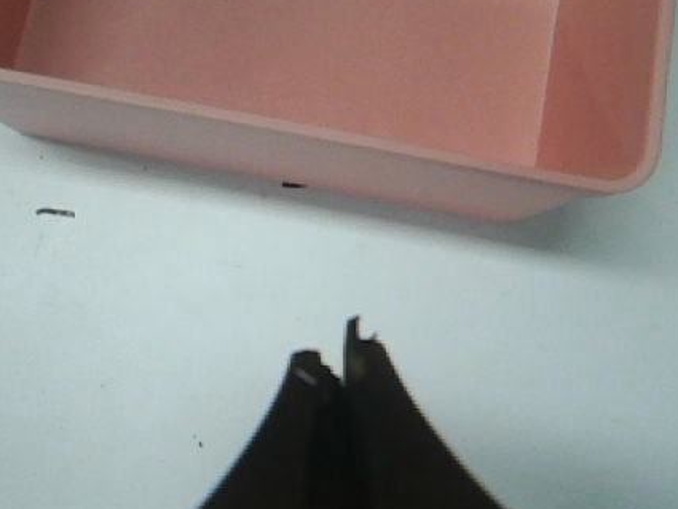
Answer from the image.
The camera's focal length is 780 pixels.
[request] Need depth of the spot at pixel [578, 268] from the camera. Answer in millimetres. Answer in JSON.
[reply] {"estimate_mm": 322}
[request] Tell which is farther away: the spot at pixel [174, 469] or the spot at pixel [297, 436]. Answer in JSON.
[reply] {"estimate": "spot at pixel [174, 469]"}
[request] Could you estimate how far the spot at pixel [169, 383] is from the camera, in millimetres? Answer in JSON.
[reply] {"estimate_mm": 311}
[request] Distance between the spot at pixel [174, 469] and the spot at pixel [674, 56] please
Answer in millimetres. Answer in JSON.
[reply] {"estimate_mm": 266}
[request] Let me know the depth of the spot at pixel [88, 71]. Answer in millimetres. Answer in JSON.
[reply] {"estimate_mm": 324}
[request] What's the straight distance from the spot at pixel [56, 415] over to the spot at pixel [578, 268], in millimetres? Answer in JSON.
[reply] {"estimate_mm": 214}
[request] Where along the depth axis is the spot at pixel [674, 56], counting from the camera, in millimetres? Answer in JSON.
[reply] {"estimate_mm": 335}
